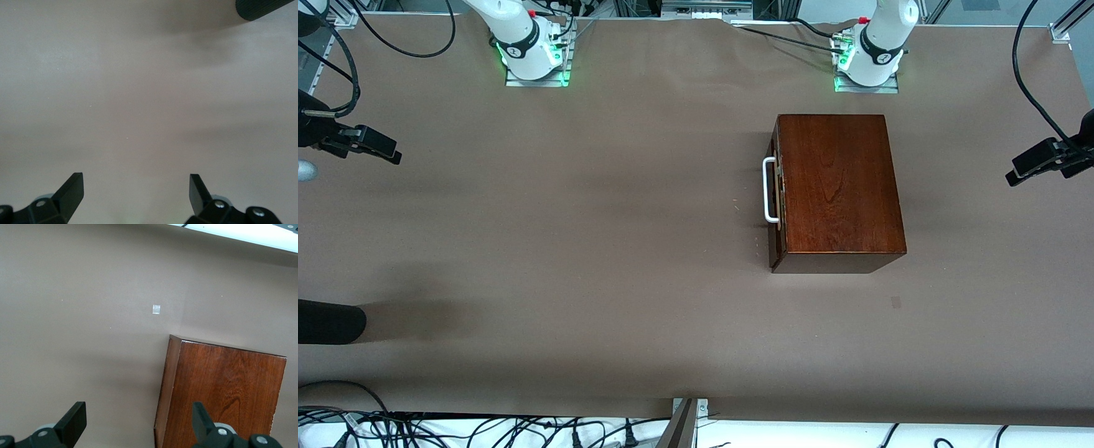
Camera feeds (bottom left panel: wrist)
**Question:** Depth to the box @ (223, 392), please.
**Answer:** In camera coordinates, the box @ (223, 392) has a depth of 0.424 metres.

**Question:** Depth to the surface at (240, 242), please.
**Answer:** In camera coordinates, the surface at (240, 242) has a depth of 0.603 metres.

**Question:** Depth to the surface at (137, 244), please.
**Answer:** In camera coordinates, the surface at (137, 244) has a depth of 0.593 metres.

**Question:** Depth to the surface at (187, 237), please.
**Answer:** In camera coordinates, the surface at (187, 237) has a depth of 0.596 metres.

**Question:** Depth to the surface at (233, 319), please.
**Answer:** In camera coordinates, the surface at (233, 319) has a depth of 0.625 metres.

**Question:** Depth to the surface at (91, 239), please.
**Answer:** In camera coordinates, the surface at (91, 239) has a depth of 0.587 metres.

